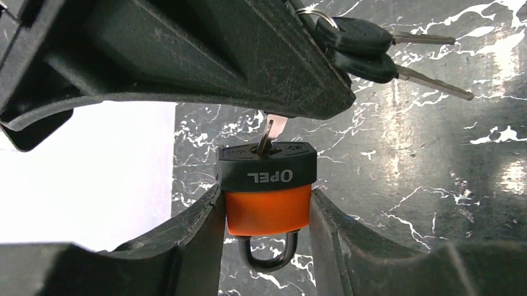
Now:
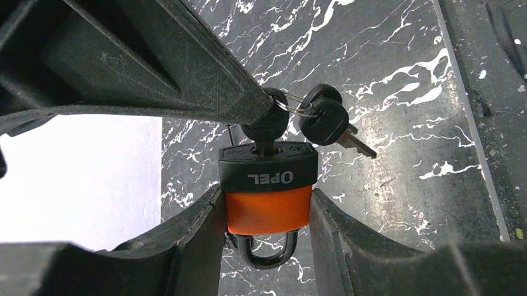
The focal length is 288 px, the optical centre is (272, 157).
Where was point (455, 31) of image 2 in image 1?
out of view
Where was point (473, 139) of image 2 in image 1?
out of view
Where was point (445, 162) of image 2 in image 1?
[508, 127]
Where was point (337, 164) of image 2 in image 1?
[371, 117]
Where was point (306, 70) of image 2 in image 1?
[348, 4]
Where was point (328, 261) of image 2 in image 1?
on the gripper
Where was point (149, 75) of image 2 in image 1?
moved
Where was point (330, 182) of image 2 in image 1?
[360, 137]
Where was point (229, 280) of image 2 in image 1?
hidden
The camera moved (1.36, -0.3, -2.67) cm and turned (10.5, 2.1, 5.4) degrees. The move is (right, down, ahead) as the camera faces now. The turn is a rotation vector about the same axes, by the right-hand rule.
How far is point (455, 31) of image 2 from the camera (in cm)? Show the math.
In image 1: out of view, so can't triangulate
Estimated depth ≈ 23.3 cm
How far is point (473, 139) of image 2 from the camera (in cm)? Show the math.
In image 1: out of view, so can't triangulate
Estimated depth ≈ 21.3 cm
